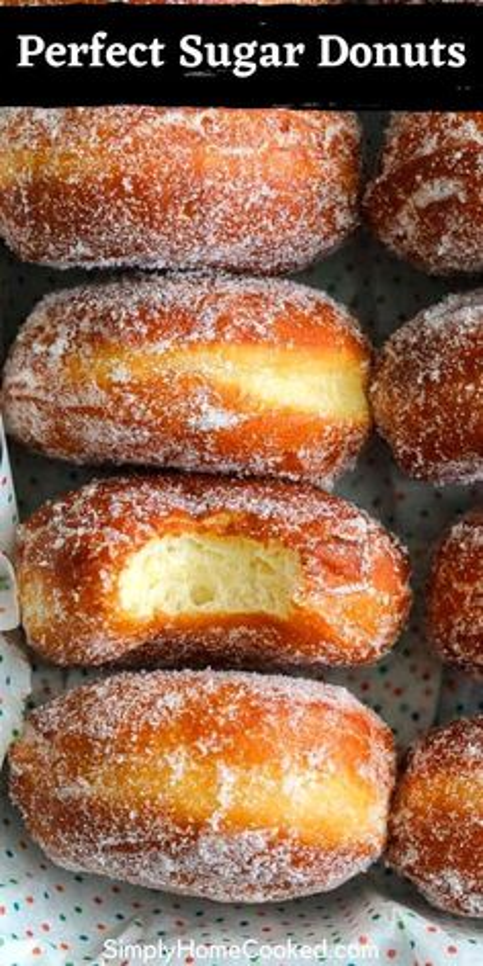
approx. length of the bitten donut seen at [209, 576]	0.09 meters.
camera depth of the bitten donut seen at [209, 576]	0.53 meters.
